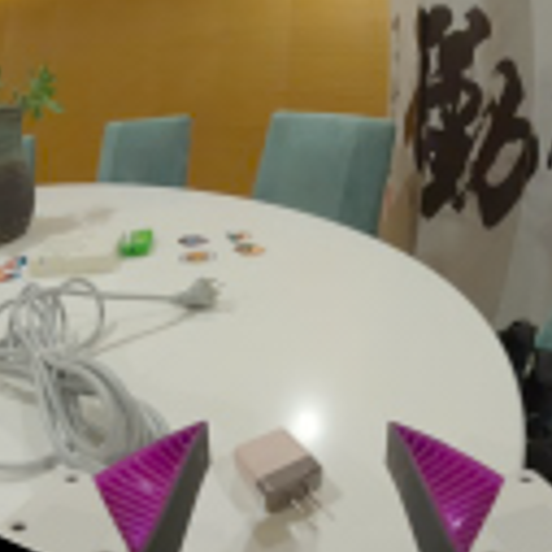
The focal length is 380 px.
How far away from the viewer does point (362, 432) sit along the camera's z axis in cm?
26.2

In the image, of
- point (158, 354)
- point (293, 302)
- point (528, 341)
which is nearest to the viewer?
point (158, 354)

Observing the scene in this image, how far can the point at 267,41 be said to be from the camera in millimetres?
2198

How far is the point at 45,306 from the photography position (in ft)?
1.05

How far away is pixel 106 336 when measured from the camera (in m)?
0.37

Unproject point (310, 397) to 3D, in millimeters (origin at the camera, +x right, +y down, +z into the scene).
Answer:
(28, 99, 299)

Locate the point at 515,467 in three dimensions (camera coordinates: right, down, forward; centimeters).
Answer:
(17.5, 14.1, 21.3)

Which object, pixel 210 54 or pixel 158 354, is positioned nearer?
pixel 158 354

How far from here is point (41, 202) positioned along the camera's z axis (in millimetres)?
1017

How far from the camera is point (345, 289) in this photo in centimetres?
48.2

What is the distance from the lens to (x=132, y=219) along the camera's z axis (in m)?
0.79

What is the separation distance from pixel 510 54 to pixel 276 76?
1663mm

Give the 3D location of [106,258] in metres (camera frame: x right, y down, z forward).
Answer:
(-0.256, -0.027, 0.534)

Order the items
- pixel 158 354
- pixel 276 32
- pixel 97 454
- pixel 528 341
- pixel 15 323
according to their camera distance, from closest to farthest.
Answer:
1. pixel 97 454
2. pixel 15 323
3. pixel 158 354
4. pixel 528 341
5. pixel 276 32

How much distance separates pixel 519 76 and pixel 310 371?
4.159 ft

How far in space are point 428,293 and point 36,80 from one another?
2.849 ft

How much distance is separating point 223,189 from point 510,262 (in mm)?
2014

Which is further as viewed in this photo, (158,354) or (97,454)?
(158,354)

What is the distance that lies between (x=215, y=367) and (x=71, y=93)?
10.416 feet

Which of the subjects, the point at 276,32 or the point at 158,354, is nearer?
the point at 158,354

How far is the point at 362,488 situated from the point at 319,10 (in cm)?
257.0

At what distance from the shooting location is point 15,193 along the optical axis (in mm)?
628

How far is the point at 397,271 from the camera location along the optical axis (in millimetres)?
535
